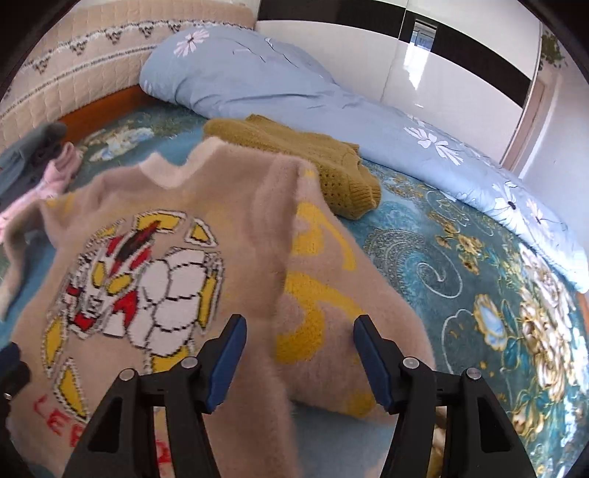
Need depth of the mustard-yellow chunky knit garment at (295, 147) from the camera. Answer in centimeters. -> 28.6cm
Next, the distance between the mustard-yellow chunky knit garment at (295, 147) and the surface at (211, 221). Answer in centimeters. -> 15.7cm
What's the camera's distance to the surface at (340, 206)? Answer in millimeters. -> 262mm
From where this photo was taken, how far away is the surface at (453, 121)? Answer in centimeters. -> 107.5cm
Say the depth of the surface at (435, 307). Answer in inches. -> 8.5in
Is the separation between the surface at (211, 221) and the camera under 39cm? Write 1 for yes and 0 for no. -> 1
